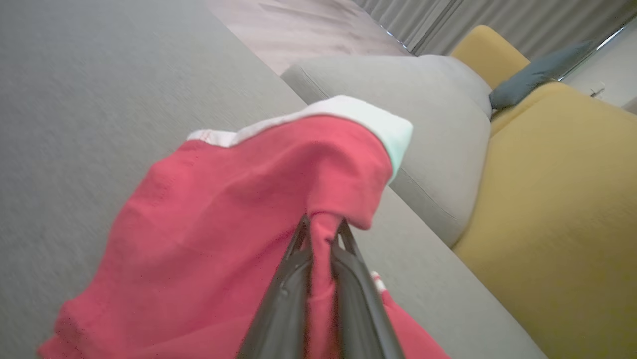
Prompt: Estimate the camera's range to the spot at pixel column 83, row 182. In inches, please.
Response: 6.7 inches

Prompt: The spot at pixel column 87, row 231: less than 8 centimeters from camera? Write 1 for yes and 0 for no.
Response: 0

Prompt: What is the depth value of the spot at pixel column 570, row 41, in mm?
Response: 2308 millimeters

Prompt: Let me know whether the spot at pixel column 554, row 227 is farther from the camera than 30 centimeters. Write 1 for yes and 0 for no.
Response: 1

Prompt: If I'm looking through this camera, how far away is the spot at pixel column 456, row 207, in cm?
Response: 53.1 centimeters

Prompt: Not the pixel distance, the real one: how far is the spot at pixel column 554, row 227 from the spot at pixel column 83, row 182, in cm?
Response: 58.3 centimeters

